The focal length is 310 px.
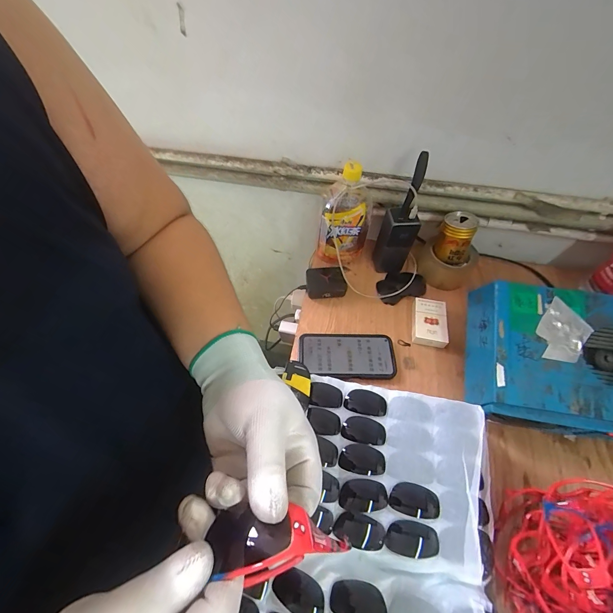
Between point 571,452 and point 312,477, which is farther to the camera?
point 571,452

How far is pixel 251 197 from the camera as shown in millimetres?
672

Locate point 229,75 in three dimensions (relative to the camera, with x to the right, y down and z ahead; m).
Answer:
(-0.126, -0.372, 0.509)

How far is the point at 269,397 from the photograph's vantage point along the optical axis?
0.711 ft

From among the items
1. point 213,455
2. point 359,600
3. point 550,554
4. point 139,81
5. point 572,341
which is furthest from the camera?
point 139,81

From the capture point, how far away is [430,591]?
0.31 metres

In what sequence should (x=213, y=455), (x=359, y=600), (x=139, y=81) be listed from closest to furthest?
(x=213, y=455) → (x=359, y=600) → (x=139, y=81)

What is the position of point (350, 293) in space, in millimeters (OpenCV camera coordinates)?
(84, -23, 610)

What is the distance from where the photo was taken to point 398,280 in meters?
0.65

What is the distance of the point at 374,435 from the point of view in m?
0.41

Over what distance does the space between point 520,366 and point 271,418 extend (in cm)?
39.1

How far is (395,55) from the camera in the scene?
1.250 feet

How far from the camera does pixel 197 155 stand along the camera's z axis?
0.60 m

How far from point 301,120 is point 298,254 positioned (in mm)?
326

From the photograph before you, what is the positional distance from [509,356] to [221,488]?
1.379 feet

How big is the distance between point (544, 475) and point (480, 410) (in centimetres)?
17.6

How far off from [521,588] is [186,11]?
2.768 ft

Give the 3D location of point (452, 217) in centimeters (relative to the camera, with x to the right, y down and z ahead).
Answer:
(27.4, -16.7, 60.2)

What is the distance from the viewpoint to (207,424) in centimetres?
24.5

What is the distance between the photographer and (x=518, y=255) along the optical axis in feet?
2.33

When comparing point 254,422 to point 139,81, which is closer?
point 254,422

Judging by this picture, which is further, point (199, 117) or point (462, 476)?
point (199, 117)

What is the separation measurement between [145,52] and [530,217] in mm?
727
